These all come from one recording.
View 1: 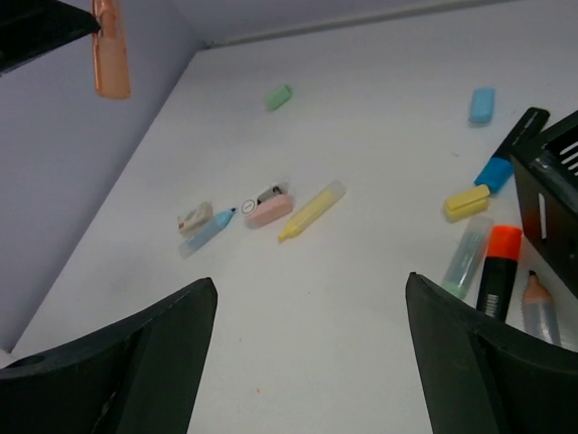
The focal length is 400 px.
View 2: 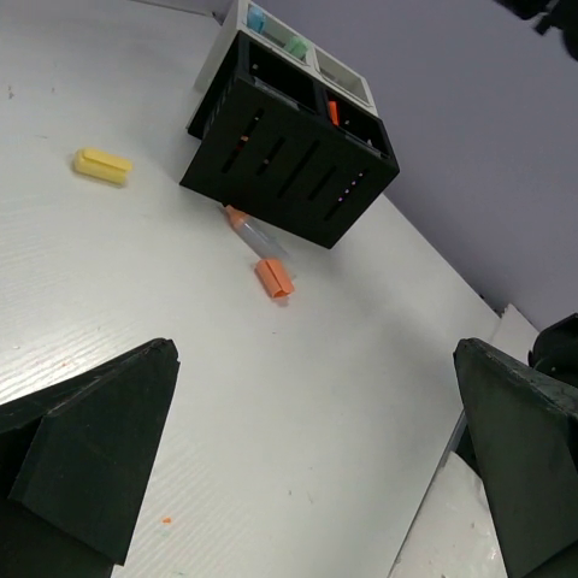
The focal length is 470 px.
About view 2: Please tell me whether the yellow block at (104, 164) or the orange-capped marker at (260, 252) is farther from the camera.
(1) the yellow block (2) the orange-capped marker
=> (2)
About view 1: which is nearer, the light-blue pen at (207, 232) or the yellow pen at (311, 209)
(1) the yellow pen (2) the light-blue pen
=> (1)
